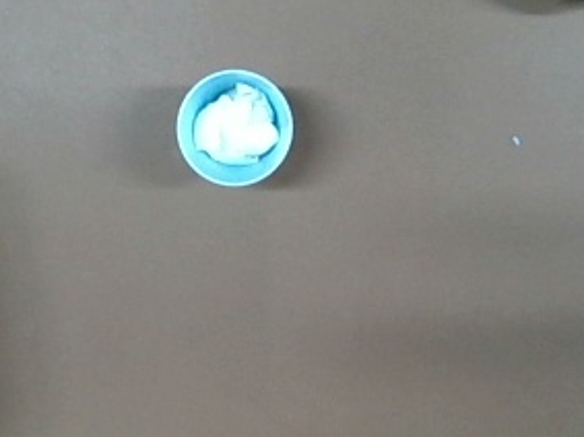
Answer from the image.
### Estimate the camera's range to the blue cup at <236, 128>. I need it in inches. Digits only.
22.8

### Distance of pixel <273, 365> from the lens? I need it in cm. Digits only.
63.9

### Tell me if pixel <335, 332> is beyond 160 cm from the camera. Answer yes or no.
No

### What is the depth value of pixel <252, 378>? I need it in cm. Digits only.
64.1

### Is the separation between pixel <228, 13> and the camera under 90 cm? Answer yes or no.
Yes

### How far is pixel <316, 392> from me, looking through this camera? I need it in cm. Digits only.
64.2

